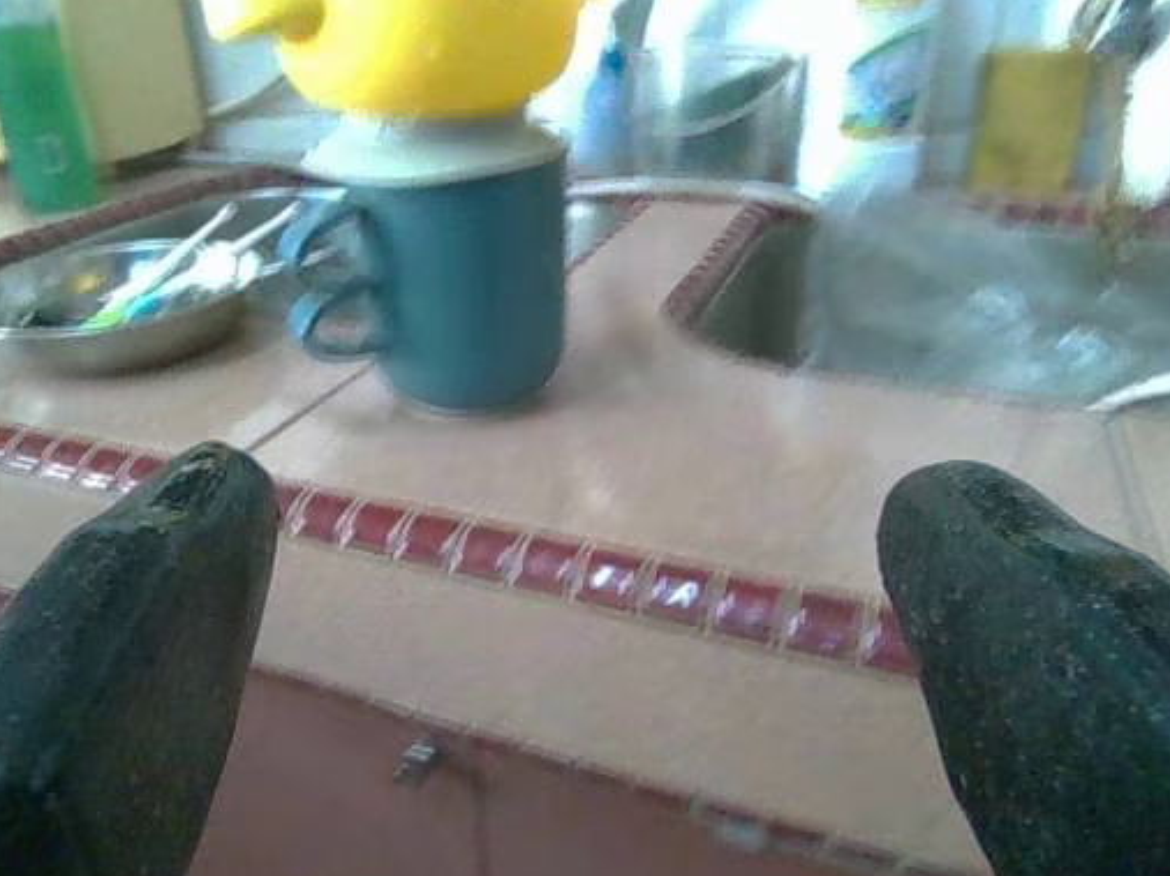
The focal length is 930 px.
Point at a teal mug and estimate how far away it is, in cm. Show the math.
Location: (454, 299)
Edges: (290, 314), (563, 278)
Apparent size = √((563 - 290)² + (314 - 278)²) = 275 px
Actual size ≈ 10.0 cm
Depth = focal length × actual size / apparent size = 930 × 10.0 / 275 = 33.8 cm
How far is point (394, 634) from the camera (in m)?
0.309
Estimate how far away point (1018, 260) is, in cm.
60.7
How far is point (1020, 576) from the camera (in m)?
0.075
